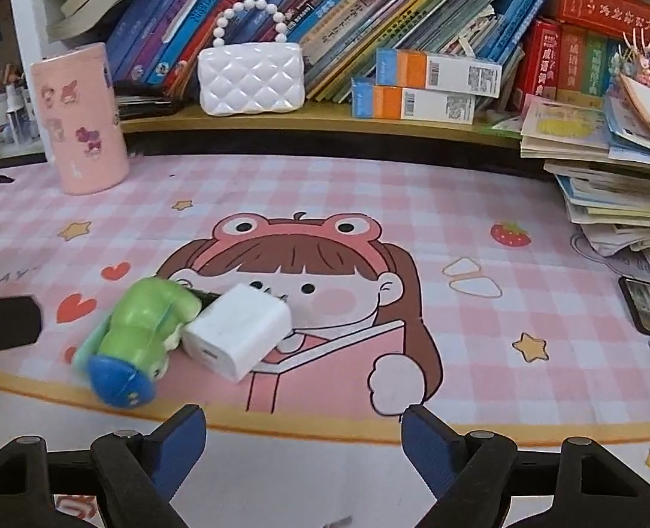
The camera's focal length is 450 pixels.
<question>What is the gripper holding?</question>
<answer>The gripper is open and isn't holding anything.</answer>
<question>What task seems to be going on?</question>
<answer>The gripper seems to be about to pick up one of the small items on the desk, though which one isn't clear.</answer>
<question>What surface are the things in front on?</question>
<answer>They are on a desk covered with a pink and white checked mat with a cartoon girl on it.</answer>
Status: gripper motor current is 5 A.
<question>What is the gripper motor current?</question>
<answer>The gripper motor current is 5 A.</answer>
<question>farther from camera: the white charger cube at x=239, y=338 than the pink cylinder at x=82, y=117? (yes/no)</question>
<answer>no</answer>
